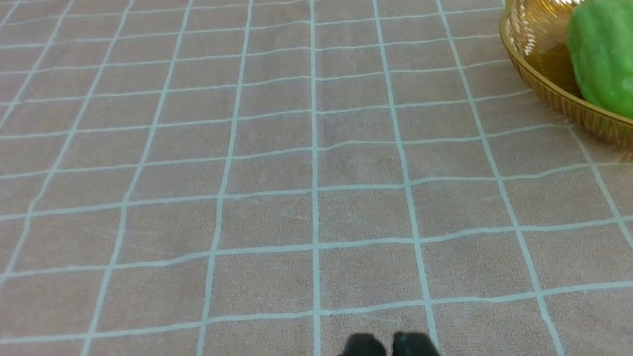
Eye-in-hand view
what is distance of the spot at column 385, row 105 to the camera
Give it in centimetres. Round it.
40
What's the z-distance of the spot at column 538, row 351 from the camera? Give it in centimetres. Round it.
25
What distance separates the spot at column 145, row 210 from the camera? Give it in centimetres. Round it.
34
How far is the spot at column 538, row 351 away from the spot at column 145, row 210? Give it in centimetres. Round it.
20
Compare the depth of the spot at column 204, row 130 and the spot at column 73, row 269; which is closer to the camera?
spot at column 73, row 269
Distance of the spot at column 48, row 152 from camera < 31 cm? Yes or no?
No.
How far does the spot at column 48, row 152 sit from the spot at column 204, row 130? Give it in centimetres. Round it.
9
